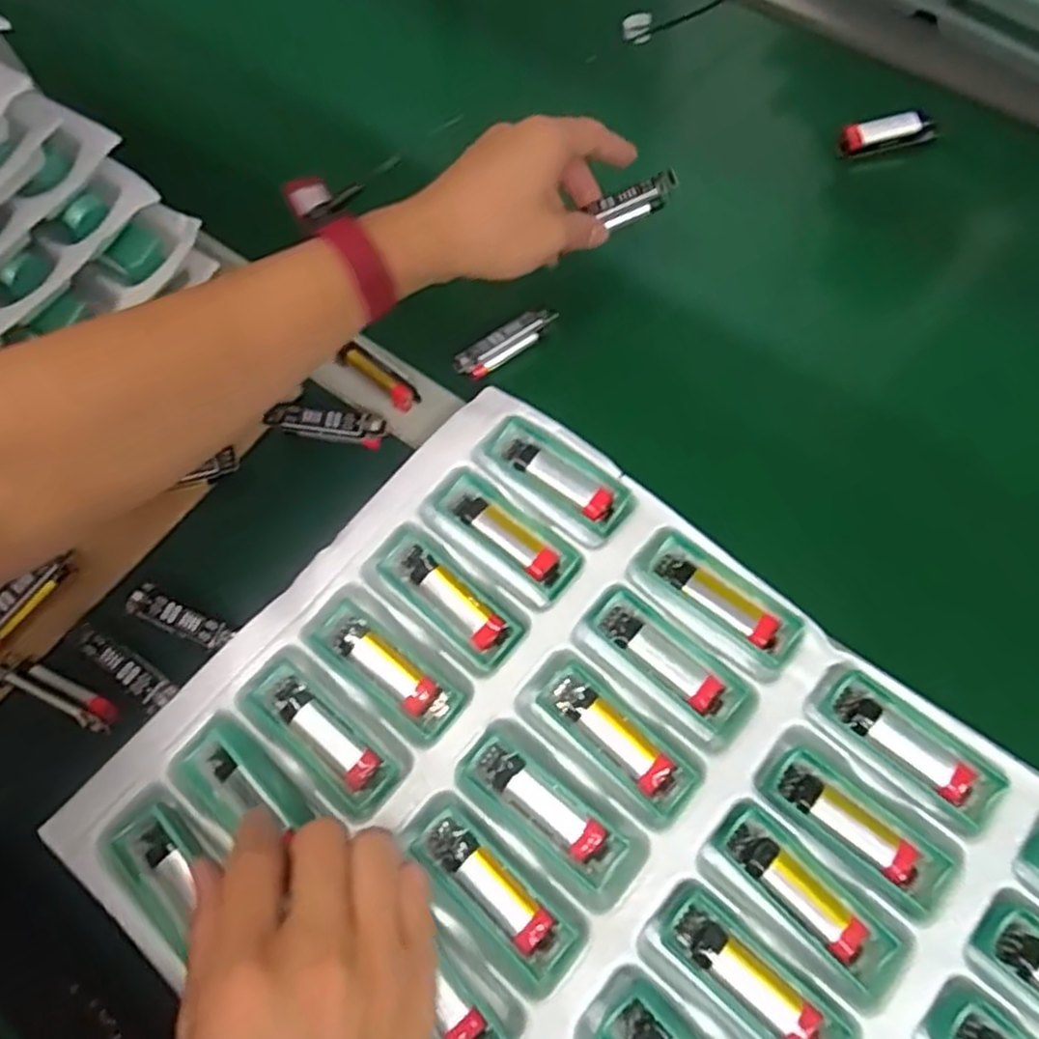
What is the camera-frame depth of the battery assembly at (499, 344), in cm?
45.8
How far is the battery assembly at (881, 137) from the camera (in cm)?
50.6
